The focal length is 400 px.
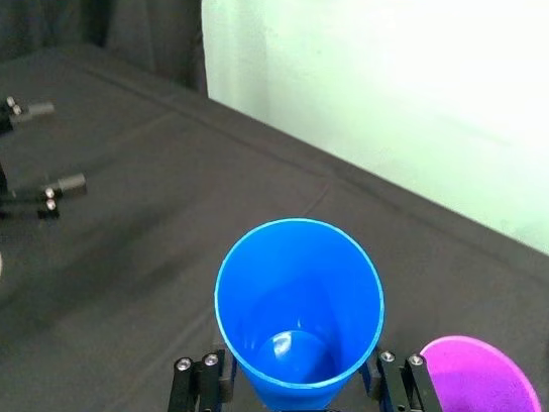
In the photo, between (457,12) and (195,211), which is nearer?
(195,211)

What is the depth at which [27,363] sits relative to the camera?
306mm

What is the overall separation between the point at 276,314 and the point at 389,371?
6.0 cm

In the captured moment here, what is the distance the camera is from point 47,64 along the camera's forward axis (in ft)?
2.181

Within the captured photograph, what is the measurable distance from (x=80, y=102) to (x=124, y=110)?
0.074 meters

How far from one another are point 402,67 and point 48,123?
21.64 inches

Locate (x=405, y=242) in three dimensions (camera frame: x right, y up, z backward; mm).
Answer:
(133, -38, -406)

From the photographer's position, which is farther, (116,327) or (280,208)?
(280,208)

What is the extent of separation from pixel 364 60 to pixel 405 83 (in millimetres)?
83

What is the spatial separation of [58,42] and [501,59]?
0.747 m

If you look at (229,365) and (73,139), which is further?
(73,139)

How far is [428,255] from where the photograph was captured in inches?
15.56

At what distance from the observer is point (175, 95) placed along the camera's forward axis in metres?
0.603

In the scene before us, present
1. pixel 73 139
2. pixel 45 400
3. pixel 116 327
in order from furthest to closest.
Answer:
pixel 73 139 > pixel 116 327 > pixel 45 400

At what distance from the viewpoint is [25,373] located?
30.1 cm

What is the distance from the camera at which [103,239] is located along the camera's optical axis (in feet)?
1.303

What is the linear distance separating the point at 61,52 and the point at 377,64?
0.564 m

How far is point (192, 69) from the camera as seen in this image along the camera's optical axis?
2.602 ft

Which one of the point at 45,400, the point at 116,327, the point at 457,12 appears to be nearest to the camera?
the point at 45,400

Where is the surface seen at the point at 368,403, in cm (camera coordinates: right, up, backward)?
(7.0, -14.6, -29.5)

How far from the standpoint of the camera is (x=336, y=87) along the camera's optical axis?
2.507ft

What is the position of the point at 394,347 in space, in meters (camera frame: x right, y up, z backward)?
(0.098, -0.116, -0.326)

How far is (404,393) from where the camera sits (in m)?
0.143
